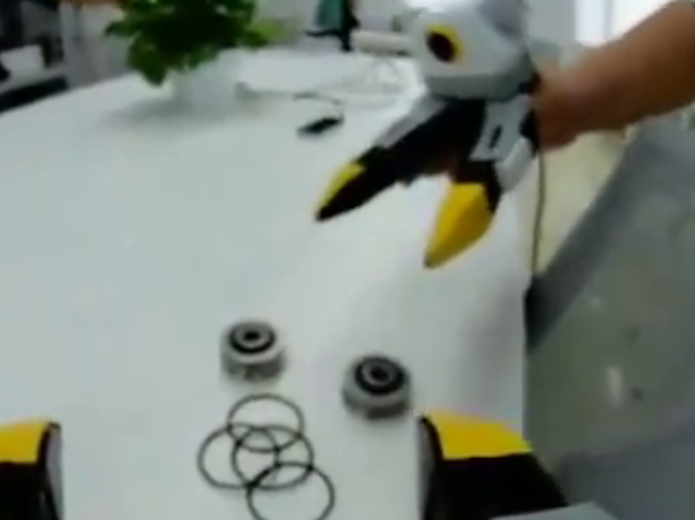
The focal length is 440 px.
Depth estimate for the spot at (188,506), please. ~190 mm.
Depth estimate for the spot at (330,341), please. ~311 mm.
Depth estimate for the spot at (485,103), please. ~282 mm.
